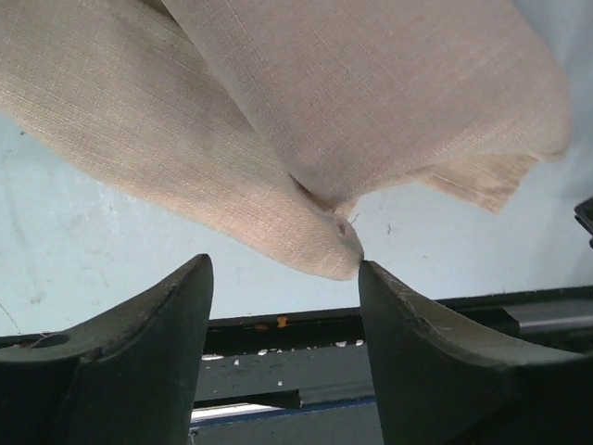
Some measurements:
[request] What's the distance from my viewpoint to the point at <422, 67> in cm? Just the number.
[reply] 13.8
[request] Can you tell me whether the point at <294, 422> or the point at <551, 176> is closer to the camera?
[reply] point at <551, 176>
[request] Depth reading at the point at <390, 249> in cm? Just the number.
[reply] 24.4
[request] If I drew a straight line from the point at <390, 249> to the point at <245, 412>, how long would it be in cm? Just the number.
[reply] 15.3
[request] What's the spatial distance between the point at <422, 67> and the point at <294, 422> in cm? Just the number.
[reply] 25.8
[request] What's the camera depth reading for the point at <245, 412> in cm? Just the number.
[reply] 27.7
